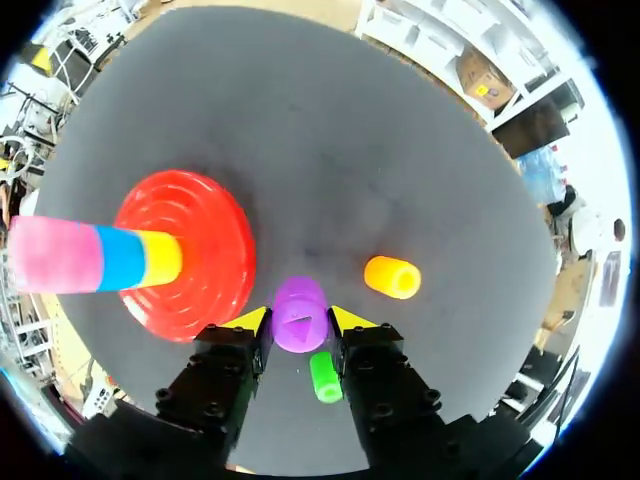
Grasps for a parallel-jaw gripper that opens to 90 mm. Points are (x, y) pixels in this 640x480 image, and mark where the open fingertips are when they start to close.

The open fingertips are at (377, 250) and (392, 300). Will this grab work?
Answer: Yes

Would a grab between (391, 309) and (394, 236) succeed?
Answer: Yes

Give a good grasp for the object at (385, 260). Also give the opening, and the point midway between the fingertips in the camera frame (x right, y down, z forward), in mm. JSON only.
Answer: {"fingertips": [[376, 302], [397, 247]], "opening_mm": 51, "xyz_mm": [69, 36, 171]}

